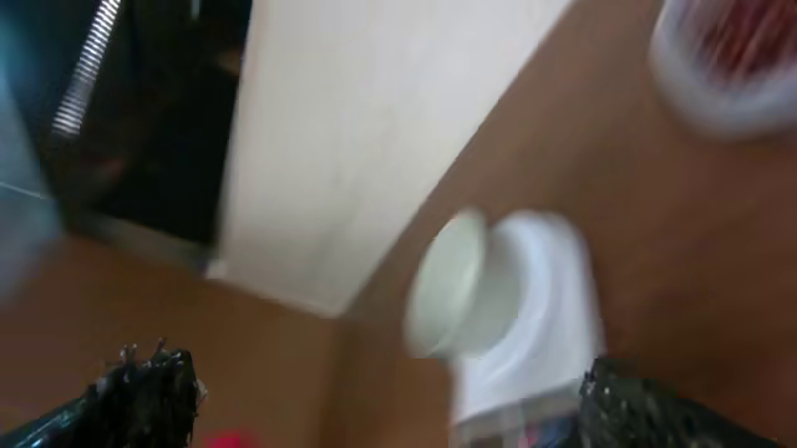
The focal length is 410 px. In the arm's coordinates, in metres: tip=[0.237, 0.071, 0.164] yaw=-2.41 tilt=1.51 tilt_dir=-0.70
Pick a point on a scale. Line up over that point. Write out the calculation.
Scale: at (536, 311)
Going straight down, the gripper lands: below the picture
Offset right in the picture: about -0.077 m
Offset up in the picture: about 0.145 m
Picture right, in the arm's axes = (cos(yaw), sin(yaw)) = (cos(-2.41), sin(-2.41)) = (-0.744, -0.668)
Picture up, in the arm's axes = (-sin(yaw), cos(yaw)) = (0.668, -0.744)
Move = offset right * picture right + offset up * picture up = -0.077 * (-0.744, -0.668) + 0.145 * (0.668, -0.744) = (0.154, -0.056) m
Goal = tip + move = (0.237, 0.071) + (0.154, -0.056) = (0.391, 0.015) m
Distance to move = sqrt(0.154^2 + (-0.056)^2) = 0.164 m
Lined up before moving (within 0.02 m)? 0.164 >= 0.02, so no
